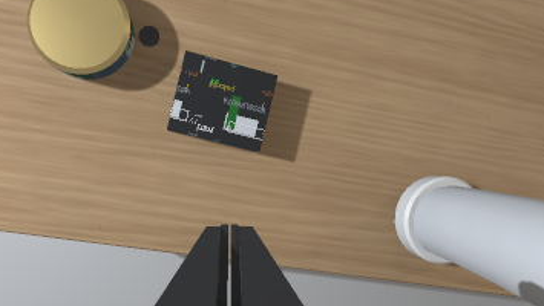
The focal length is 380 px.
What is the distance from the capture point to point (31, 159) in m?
0.33

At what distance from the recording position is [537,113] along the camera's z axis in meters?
0.45

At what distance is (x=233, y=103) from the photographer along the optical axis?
13.59 inches

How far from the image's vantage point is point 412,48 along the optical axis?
0.42 meters

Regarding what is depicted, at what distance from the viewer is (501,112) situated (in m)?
0.44

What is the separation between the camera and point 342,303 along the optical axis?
3.433ft

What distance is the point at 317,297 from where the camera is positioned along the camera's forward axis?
40.60 inches
